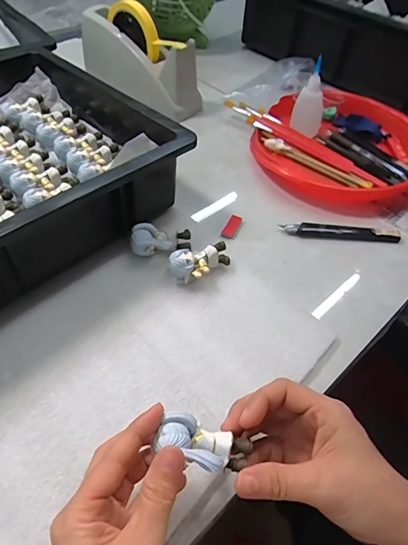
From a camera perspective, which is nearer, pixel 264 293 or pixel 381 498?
pixel 381 498

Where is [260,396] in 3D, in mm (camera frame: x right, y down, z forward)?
(37, 81, 255)

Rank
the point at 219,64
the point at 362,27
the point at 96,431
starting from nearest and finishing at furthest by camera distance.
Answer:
the point at 96,431 < the point at 362,27 < the point at 219,64

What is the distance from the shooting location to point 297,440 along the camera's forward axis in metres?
0.274

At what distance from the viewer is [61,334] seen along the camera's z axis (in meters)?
0.349

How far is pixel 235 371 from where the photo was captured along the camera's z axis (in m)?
0.339

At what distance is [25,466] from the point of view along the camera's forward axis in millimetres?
280

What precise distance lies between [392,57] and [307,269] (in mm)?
386

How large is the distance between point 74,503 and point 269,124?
20.40 inches

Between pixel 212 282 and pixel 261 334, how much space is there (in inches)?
2.96

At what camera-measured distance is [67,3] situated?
893 millimetres

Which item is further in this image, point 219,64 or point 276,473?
point 219,64

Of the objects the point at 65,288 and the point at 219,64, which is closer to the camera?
the point at 65,288

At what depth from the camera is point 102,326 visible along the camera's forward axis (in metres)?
0.357

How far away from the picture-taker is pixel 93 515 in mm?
204

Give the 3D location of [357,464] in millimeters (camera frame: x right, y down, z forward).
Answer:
(91, 114, 230)

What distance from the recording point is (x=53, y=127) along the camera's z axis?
18.72 inches

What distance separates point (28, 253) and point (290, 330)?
26.8 cm

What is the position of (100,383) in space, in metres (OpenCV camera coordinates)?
(-0.087, 0.093, 0.326)

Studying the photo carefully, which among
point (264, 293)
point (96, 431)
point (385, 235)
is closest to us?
point (96, 431)

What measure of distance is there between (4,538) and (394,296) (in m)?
0.395

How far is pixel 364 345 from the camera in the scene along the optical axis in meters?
0.375

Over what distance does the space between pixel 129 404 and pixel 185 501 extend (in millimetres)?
84
